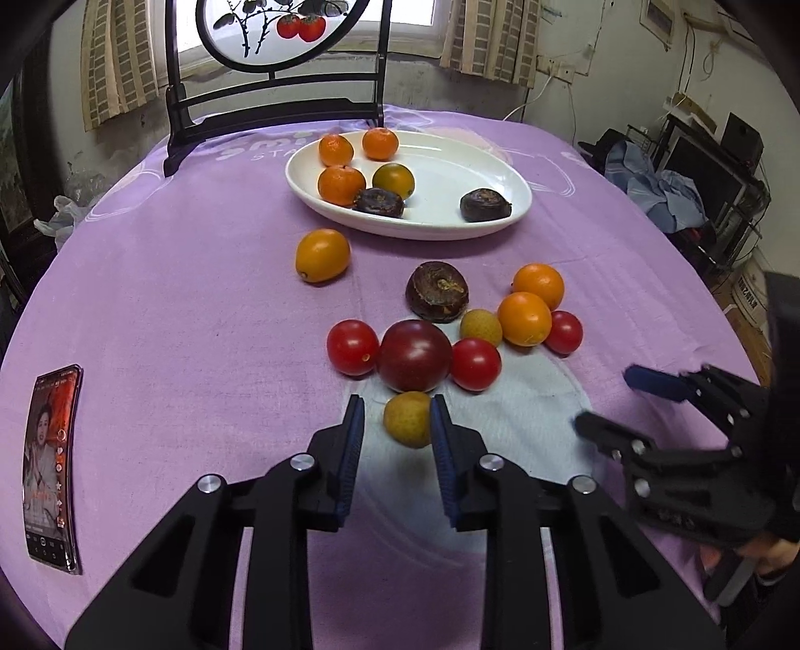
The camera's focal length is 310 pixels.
<question>Looking at this photo, is the black framed stand located at column 279, row 115 or the dark red plum located at column 414, row 354 farther from where the picture was taken?</question>
<answer>black framed stand</answer>
<question>The small yellow-green fruit located at column 407, row 419 vs the lone orange fruit located at column 321, row 254, which is nearer the lens?</question>
<answer>small yellow-green fruit</answer>
<question>For the lone orange fruit located at column 321, row 254, is its width over 7.1 cm?</question>
<answer>No</answer>
<question>Which one is farther, camera-wise: the white oval plate located at column 474, row 164 or the dark brown fruit located at column 437, row 291?</question>
<answer>white oval plate</answer>
<question>Estimate the real-world distance between the white oval plate located at column 474, row 164 and the lone orange fruit located at column 321, row 254. Use cm. Round it. Leave out the unit.</question>
<answer>27</answer>
